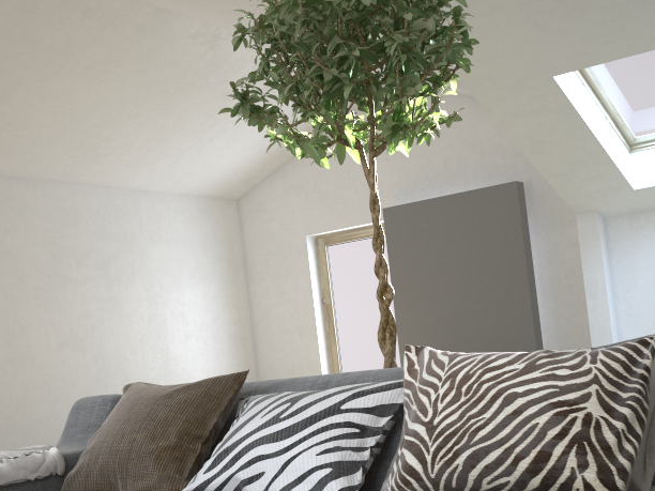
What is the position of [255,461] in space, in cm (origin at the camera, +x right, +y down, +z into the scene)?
(-17, 50, 217)

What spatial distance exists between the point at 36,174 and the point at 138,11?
2420 millimetres

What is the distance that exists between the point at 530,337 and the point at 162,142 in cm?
430

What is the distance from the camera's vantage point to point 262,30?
289cm

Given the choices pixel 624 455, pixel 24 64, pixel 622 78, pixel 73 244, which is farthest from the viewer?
pixel 73 244

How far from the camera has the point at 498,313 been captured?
32.2 feet

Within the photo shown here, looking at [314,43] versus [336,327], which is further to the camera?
[336,327]

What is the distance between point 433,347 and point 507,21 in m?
4.66

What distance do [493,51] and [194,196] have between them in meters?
5.66

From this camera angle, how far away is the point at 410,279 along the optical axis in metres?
10.4

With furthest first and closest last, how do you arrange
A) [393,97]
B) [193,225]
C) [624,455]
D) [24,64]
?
[193,225] > [24,64] > [393,97] > [624,455]

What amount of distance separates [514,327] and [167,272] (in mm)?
3979

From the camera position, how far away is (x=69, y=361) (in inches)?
375

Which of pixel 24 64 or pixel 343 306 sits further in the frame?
pixel 343 306

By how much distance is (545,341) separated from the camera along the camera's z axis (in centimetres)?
985

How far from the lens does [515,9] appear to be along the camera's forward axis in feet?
20.4

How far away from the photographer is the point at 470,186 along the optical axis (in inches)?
409

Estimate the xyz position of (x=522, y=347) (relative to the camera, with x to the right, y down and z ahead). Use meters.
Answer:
(2.01, 1.04, 9.66)

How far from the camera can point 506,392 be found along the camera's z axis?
1.78 m

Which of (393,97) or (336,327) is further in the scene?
(336,327)

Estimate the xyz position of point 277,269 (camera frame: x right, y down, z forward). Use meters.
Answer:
(-0.62, 0.30, 11.83)

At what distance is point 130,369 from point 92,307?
81 centimetres

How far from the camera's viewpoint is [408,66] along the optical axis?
267cm
